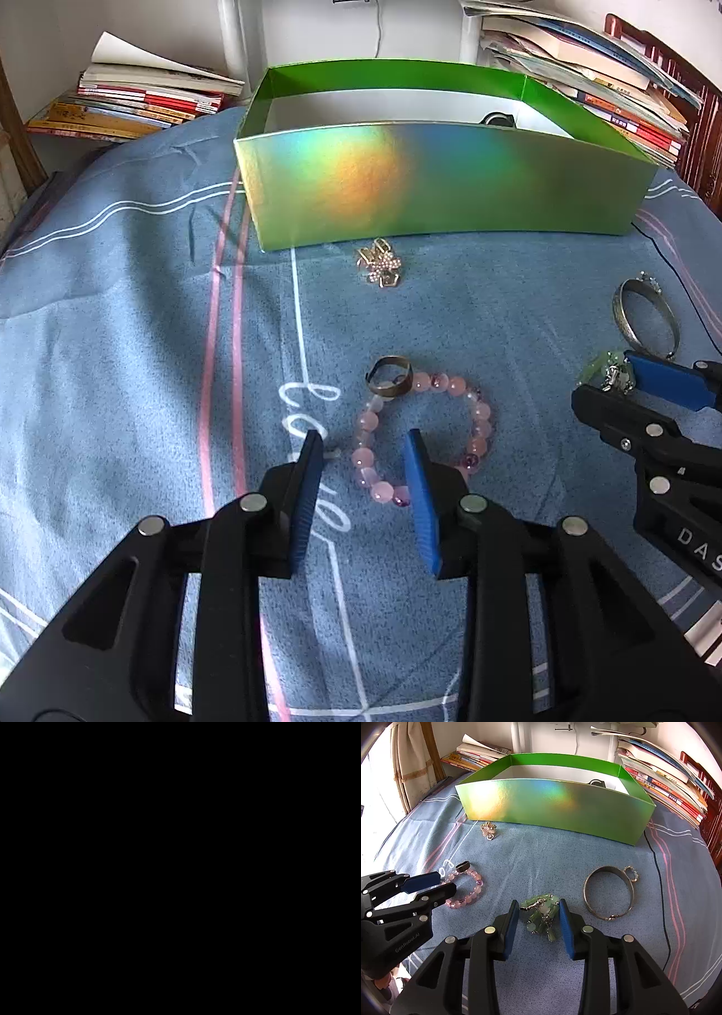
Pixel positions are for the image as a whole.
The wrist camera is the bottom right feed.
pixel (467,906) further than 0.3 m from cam no
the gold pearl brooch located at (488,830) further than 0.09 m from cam yes
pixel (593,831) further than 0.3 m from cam no
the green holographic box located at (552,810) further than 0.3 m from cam no
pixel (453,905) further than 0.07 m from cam yes
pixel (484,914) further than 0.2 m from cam no
